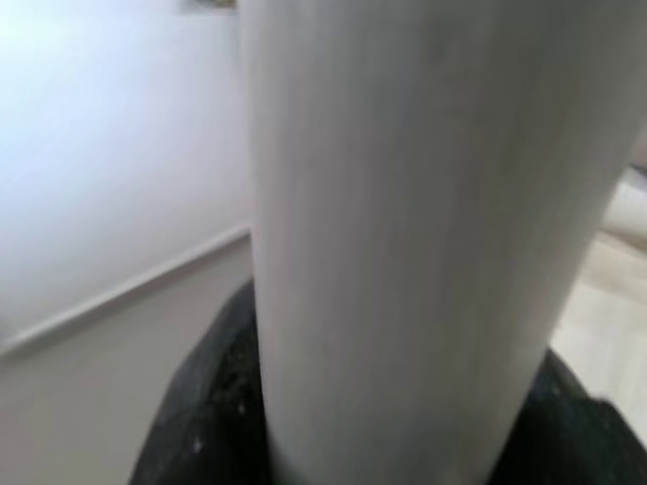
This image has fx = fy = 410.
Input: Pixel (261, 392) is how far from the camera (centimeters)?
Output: Close to 6.2 cm.
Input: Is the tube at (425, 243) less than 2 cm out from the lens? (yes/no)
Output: No.
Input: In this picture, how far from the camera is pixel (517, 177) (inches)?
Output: About 1.7 in.
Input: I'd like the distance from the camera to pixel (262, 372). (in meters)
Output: Somewhere near 0.060 m.
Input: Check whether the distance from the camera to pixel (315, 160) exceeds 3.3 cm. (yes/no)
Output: Yes.
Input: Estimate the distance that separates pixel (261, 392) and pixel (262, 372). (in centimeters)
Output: I get 0.4 cm.
